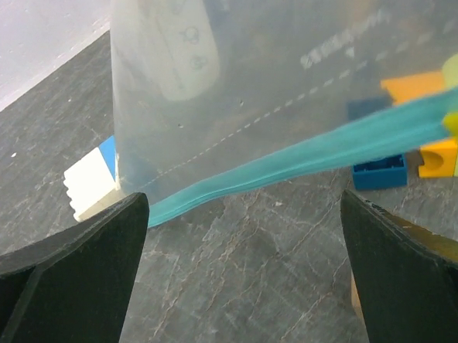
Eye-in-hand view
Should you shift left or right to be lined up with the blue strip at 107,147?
left
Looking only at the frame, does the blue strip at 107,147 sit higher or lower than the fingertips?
higher
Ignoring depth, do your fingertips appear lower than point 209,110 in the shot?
yes
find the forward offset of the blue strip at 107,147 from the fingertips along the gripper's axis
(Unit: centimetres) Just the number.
11.8
